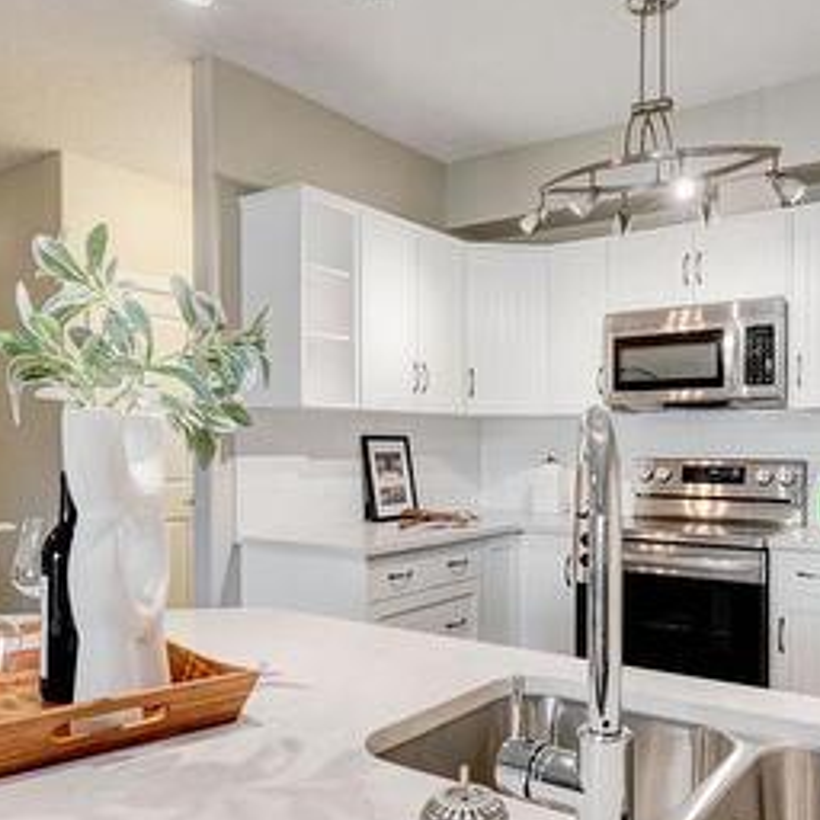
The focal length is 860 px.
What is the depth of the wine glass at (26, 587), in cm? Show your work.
Edges: (41, 518), (40, 644)
Real size ≈ 18.7 cm
Apparent size = √((41 − 40)² + (644 − 518)²) = 126 px
Depth = focal length × real size / apparent size = 860 × 18.7 / 126 = 127.6 cm
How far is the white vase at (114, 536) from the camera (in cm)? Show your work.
Edges: (111, 408), (120, 695)
Real size ≈ 37.5 cm
Apparent size = √((120 − 111)² + (695 − 408)²) = 287 px
Depth = focal length × real size / apparent size = 860 × 37.5 / 287 = 112.4 cm
